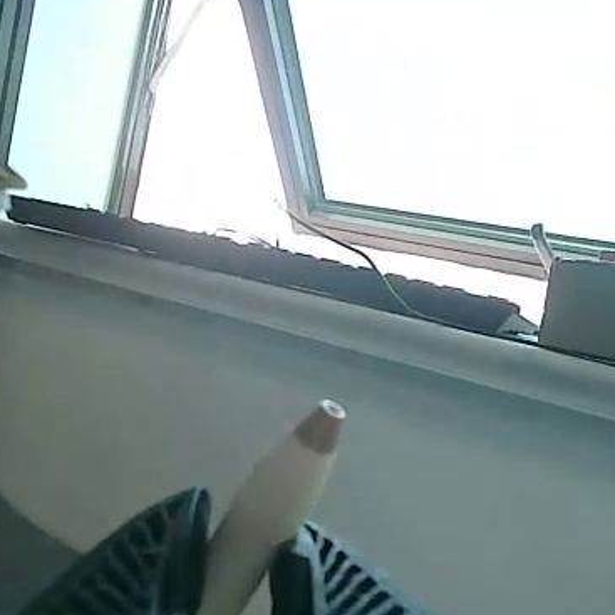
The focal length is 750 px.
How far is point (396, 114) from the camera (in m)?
0.893
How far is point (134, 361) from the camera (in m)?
0.628
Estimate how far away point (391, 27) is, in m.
0.881
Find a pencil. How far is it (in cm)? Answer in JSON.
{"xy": [270, 486], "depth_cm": 12.1}
